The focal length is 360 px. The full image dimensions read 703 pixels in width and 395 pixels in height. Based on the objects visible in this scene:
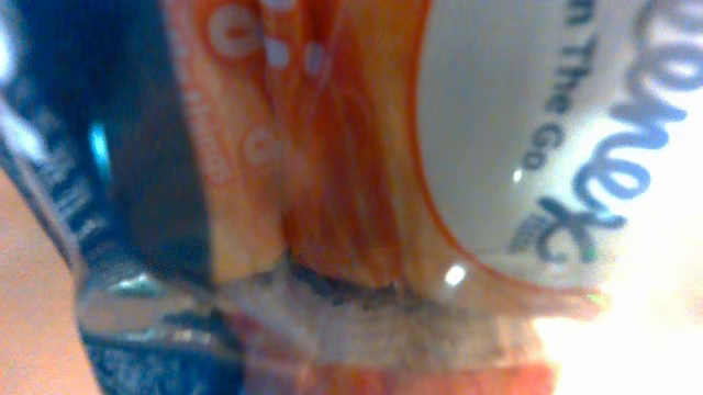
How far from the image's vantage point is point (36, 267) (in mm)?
218

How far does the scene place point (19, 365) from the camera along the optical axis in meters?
0.241

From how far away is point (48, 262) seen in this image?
0.708ft

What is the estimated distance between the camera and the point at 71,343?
0.752 feet

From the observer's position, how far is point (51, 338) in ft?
0.758
